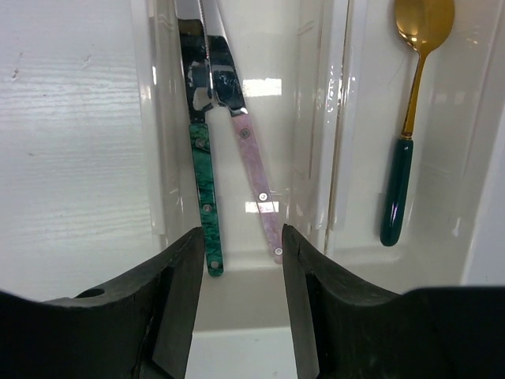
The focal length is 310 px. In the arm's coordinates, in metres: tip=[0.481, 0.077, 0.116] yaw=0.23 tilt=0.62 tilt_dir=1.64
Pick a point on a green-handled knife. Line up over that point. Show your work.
Green-handled knife: at (203, 190)
Where the gripper would land: (234, 190)
Gap right in the image: about -0.021 m
Gap up in the image: about 0.003 m
Image right, in the arm's axes = (cos(yaw), sin(yaw)) = (cos(0.23), sin(0.23)) = (0.974, 0.228)
Image up, in the arm's axes = (-sin(yaw), cos(yaw)) = (-0.228, 0.974)
Move = gap right * image right + gap up * image up = -0.021 * (0.974, 0.228) + 0.003 * (-0.228, 0.974) = (-0.021, -0.002) m
New position = tip + move = (0.481, 0.077) + (-0.021, -0.002) = (0.460, 0.075) m
Distance to move = sqrt((-0.021)^2 + (-0.002)^2) = 0.021 m
Lined up before moving (within 0.02 m)? 0.021 >= 0.02, so no
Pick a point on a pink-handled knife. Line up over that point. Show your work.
Pink-handled knife: at (256, 185)
Where the gripper would land: (234, 190)
Gap right in the image: about 0.016 m
Gap up in the image: about 0.003 m
Image right, in the arm's axes = (cos(yaw), sin(yaw)) = (cos(0.23), sin(0.23)) = (0.974, 0.228)
Image up, in the arm's axes = (-sin(yaw), cos(yaw)) = (-0.228, 0.974)
Move = gap right * image right + gap up * image up = 0.016 * (0.974, 0.228) + 0.003 * (-0.228, 0.974) = (0.015, 0.007) m
New position = tip + move = (0.481, 0.077) + (0.015, 0.007) = (0.496, 0.084) m
Distance to move = sqrt(0.015^2 + 0.007^2) = 0.017 m
Lined up before moving (within 0.02 m)? 0.017 < 0.02, so yes
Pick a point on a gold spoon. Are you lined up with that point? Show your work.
Gold spoon: at (410, 103)
Where the gripper would land: (234, 190)
Gap right in the image: about 0.121 m
Gap up in the image: about 0.059 m
Image right, in the arm's axes = (cos(yaw), sin(yaw)) = (cos(0.23), sin(0.23)) = (0.974, 0.228)
Image up, in the arm's axes = (-sin(yaw), cos(yaw)) = (-0.228, 0.974)
Move = gap right * image right + gap up * image up = 0.121 * (0.974, 0.228) + 0.059 * (-0.228, 0.974) = (0.104, 0.085) m
New position = tip + move = (0.481, 0.077) + (0.104, 0.085) = (0.585, 0.162) m
Distance to move = sqrt(0.104^2 + 0.085^2) = 0.134 m
Lined up (within 0.02 m)? 0.134 >= 0.02, so no
